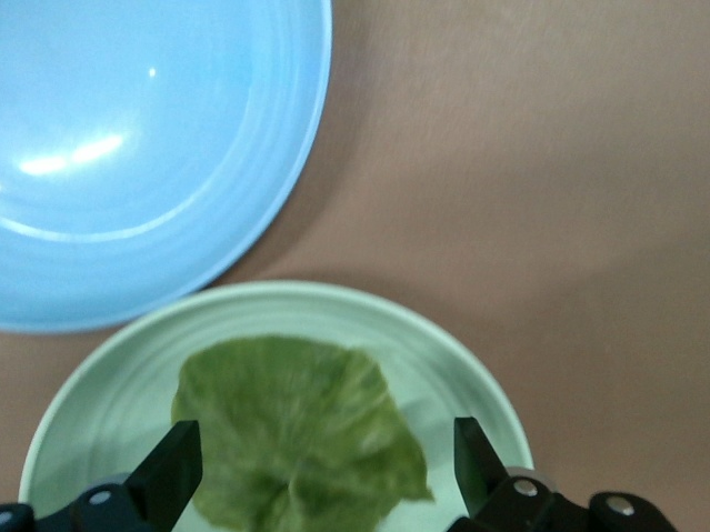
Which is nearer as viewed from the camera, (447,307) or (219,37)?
(219,37)

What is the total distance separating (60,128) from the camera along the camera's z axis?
15.9cm

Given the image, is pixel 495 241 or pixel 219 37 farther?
pixel 495 241

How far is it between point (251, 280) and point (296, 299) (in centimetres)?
2.4

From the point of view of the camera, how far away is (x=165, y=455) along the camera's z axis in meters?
0.123

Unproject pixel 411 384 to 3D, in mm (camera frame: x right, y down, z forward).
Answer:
(23, 48, 173)

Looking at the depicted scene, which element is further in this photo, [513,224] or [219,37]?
[513,224]

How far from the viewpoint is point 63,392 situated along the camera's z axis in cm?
15.1

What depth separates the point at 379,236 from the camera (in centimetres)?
17.5

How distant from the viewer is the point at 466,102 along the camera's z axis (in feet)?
0.550

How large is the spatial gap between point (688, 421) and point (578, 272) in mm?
87

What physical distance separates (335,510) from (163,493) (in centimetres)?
7.3

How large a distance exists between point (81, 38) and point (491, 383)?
193 mm

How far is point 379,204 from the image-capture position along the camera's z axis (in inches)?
6.81

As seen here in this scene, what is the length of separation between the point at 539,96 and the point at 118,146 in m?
0.163

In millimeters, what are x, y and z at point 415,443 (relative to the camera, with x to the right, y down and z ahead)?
(23, 70, 167)

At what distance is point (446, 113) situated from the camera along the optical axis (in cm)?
16.8

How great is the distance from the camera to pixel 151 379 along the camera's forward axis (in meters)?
0.175

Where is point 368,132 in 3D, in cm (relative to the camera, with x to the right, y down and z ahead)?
(0.5, -5.2, 16.8)

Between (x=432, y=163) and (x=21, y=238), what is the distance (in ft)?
0.529

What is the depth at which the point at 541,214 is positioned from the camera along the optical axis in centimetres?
17.6
